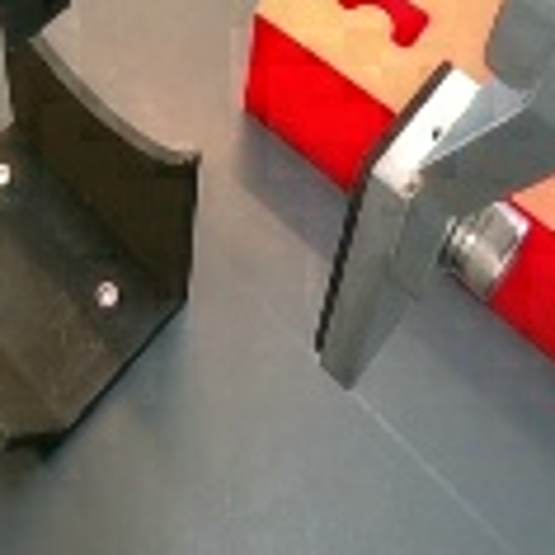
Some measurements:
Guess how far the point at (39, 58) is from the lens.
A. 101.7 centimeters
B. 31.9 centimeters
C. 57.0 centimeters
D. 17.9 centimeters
B.
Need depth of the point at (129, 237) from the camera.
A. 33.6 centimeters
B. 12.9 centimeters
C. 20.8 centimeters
A.
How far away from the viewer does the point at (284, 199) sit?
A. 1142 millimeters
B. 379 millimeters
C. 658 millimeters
B.
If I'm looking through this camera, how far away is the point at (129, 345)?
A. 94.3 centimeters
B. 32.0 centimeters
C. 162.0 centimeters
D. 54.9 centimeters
B.
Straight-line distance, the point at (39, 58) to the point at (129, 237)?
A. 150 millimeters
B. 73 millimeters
B.
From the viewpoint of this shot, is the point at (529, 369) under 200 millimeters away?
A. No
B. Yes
A.
